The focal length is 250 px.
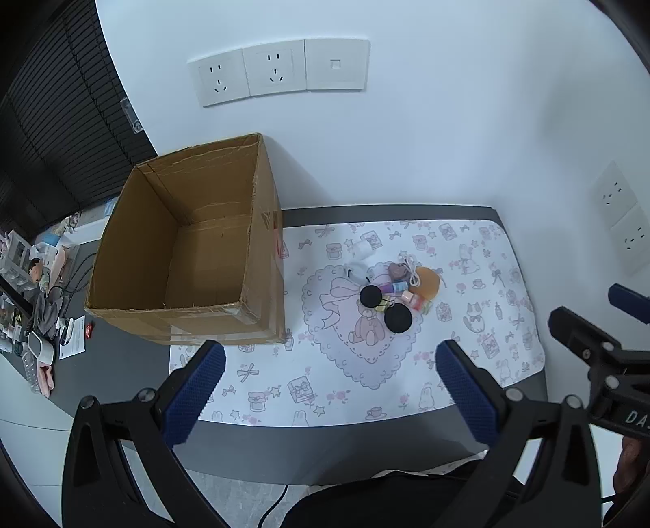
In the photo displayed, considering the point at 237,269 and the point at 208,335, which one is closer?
the point at 208,335

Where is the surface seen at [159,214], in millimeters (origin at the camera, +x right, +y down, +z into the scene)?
(-374, -120, 442)

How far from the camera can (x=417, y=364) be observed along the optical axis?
16.22 inches

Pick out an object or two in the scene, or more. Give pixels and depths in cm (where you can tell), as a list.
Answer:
- grey table [325,447]: 35.2 cm
- cluttered desk [37,293]
- open cardboard box [191,252]: 49.9 cm
- mat [467,260]: 50.3 cm
- orange pouch [425,282]: 45.8 cm

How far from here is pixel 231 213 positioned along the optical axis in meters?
0.526

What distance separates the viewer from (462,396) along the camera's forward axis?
0.268ft

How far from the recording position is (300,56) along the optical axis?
0.247 m

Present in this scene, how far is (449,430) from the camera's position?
1.161ft

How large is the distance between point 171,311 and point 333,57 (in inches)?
14.97

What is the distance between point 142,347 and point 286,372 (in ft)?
1.102

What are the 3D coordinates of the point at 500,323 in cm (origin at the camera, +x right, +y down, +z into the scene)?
(36.0, 11.5, 43.8)

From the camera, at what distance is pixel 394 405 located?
381mm

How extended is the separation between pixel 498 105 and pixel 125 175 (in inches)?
31.88

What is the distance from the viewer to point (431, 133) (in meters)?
0.384

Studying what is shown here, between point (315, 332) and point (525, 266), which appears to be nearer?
point (315, 332)

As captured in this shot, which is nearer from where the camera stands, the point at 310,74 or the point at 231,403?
the point at 310,74

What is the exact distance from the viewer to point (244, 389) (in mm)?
394

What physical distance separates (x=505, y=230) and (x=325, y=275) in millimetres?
492
